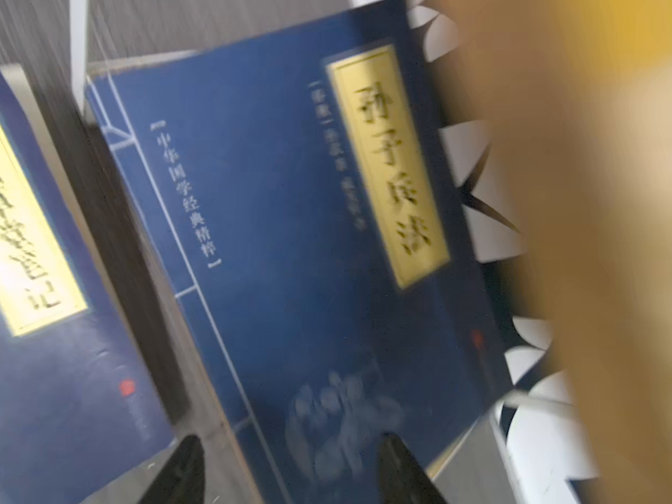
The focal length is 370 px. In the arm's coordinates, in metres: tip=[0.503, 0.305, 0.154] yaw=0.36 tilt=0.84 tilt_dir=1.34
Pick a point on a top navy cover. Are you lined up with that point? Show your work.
Top navy cover: at (275, 227)
Going straight down, the gripper lands at: (227, 416)
Gap right in the image ≈ 0.012 m
Gap up in the image ≈ 0.063 m
Image right, in the arm's axes = (cos(yaw), sin(yaw)) = (cos(0.36), sin(0.36)) = (0.936, 0.352)
Image up, in the arm's axes = (-sin(yaw), cos(yaw)) = (-0.352, 0.936)
Move = gap right · image right + gap up · image up = 0.012 · (0.936, 0.352) + 0.063 · (-0.352, 0.936) = (-0.011, 0.063) m
Target = tip + move = (0.503, 0.305) + (-0.011, 0.063) = (0.492, 0.368) m
Length of the move = √((-0.011)² + 0.063²) = 0.064 m
Lined up (within 0.02 m)? 0.064 ≥ 0.02, so no
